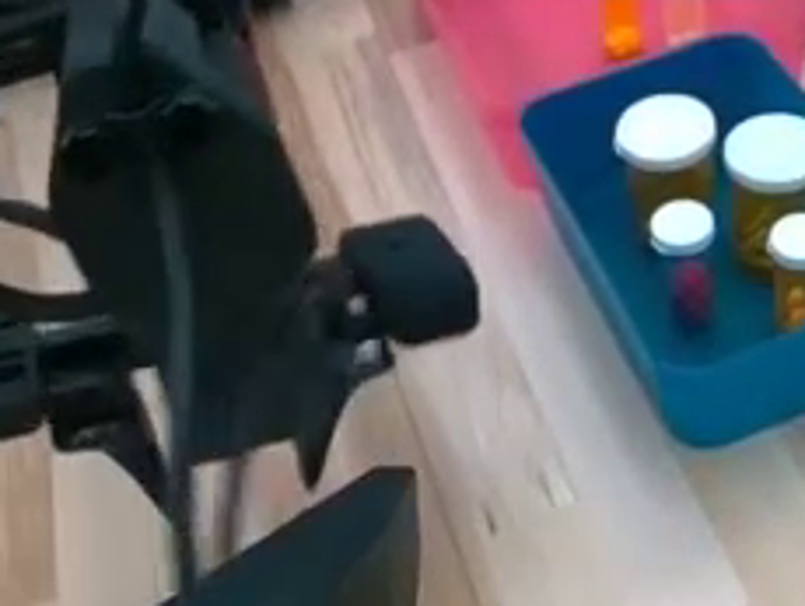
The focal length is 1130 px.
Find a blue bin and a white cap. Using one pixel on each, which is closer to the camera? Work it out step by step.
Blue bin: pixel (740, 373), depth: about 44.9 cm
White cap: pixel (663, 134), depth: about 53.4 cm
Compare the depths: 44.9 < 53.4
Answer: blue bin
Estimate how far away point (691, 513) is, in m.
0.464
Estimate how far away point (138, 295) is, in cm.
28.9
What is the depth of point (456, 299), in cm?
42.0
